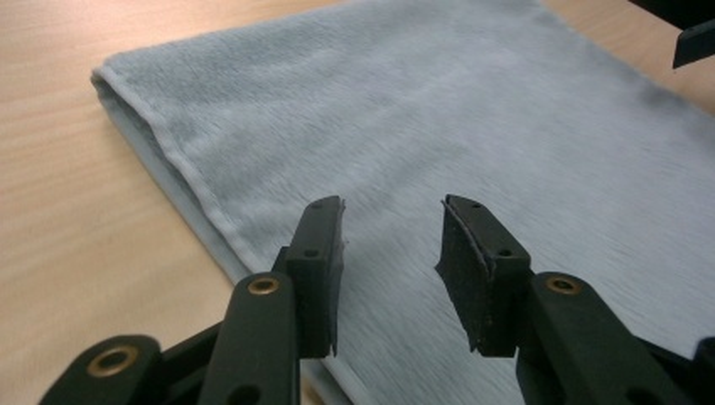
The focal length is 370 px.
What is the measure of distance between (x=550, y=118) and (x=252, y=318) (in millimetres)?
242

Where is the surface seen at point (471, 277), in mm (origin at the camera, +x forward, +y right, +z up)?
(83, 26, -17)

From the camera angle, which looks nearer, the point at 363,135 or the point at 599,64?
the point at 363,135

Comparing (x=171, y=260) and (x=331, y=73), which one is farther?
(x=331, y=73)

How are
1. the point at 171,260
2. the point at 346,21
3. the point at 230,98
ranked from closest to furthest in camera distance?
the point at 171,260 < the point at 230,98 < the point at 346,21

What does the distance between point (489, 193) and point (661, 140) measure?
6.59 inches

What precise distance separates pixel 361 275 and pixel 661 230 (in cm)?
17.9

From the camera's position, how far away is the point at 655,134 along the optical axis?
0.260 metres

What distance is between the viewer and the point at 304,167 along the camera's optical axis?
0.167 m

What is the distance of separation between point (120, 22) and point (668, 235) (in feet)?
1.081

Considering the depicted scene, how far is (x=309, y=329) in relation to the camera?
0.249ft

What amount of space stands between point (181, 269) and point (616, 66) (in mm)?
359

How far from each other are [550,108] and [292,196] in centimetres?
19.3

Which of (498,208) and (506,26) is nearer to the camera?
(498,208)

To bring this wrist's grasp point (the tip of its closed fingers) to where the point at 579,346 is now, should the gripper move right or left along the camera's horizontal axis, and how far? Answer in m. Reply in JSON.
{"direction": "right", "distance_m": 0.023}

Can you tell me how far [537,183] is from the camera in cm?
20.1

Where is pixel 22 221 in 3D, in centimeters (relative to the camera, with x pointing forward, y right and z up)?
(13.1, -12.1, -0.7)

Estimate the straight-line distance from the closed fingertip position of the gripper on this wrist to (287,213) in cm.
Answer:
5.3

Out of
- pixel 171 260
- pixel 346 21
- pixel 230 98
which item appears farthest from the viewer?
pixel 346 21

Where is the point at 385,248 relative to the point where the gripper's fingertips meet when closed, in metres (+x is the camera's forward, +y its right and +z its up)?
(0.037, 0.002, -0.011)

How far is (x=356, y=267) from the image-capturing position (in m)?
0.143

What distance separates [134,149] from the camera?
0.158 meters

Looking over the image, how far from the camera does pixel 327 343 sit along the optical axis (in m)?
0.077

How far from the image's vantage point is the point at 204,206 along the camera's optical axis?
0.142 meters

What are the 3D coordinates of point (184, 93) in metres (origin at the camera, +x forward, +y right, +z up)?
(0.170, -0.081, 0.051)

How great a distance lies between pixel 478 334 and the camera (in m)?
0.079

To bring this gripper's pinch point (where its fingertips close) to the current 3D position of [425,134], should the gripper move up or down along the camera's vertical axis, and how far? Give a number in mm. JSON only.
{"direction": "up", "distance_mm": 45}
